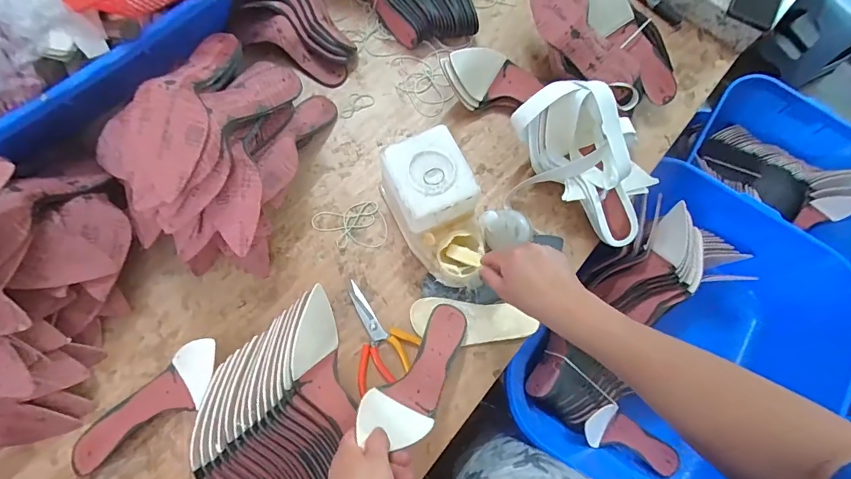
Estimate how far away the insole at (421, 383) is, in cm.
54.6
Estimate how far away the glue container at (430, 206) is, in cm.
61.1
